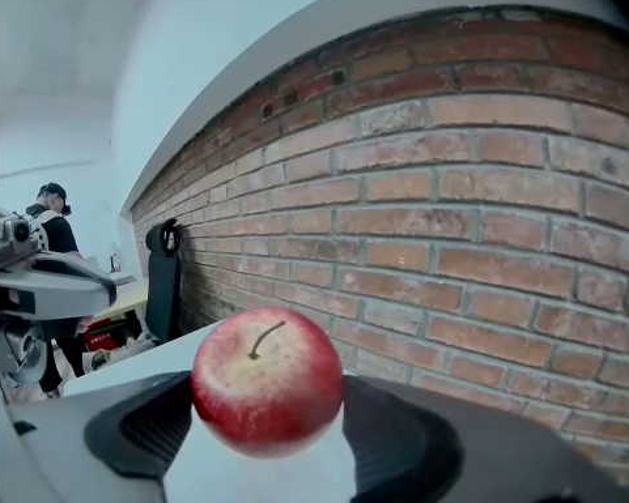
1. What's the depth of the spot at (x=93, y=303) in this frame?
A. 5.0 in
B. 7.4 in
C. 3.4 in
C
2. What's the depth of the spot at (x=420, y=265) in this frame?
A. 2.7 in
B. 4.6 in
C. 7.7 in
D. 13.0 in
D
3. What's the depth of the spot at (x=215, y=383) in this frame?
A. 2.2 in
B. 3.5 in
A
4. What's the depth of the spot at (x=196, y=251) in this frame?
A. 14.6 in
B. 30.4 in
B
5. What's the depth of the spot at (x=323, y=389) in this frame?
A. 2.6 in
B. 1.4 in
A
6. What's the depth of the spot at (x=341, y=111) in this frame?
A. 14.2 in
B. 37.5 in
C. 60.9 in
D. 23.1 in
A
